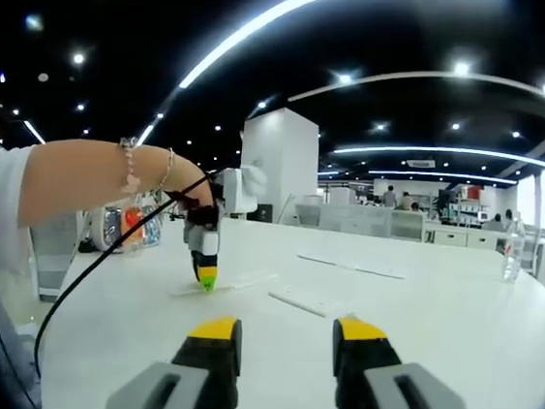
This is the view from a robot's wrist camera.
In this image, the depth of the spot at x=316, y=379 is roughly 123 mm.
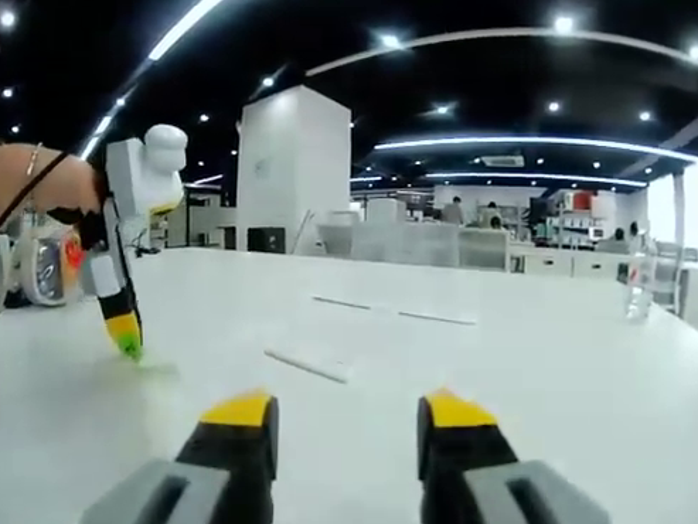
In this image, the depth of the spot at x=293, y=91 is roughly 2986 mm.
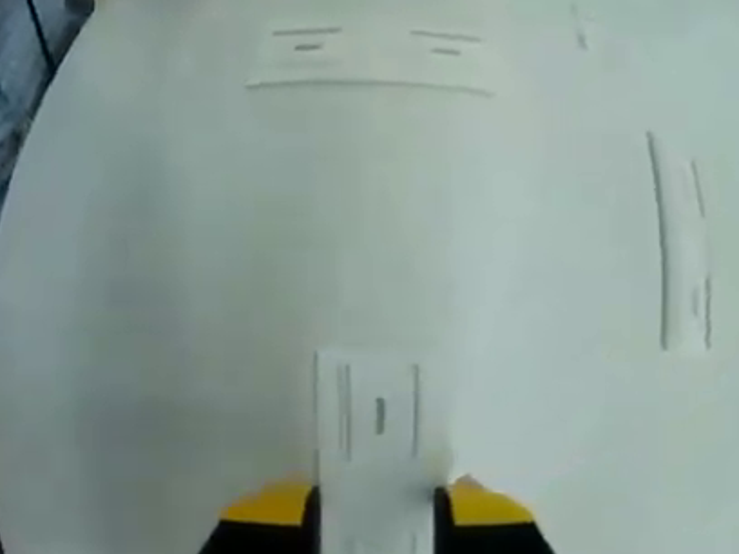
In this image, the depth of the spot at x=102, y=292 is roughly 123 mm.
